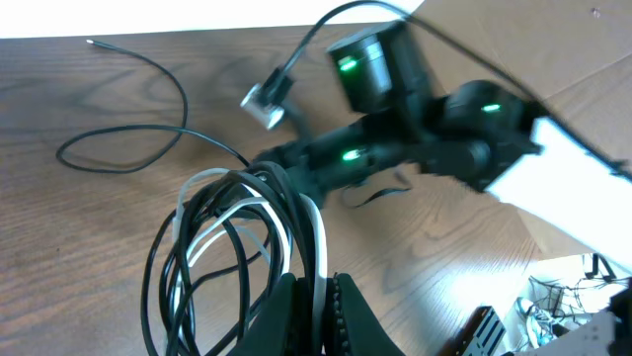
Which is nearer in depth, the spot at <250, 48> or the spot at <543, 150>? the spot at <543, 150>
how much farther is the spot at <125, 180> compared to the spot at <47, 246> 6.6 cm
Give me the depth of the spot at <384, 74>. 25.7 cm
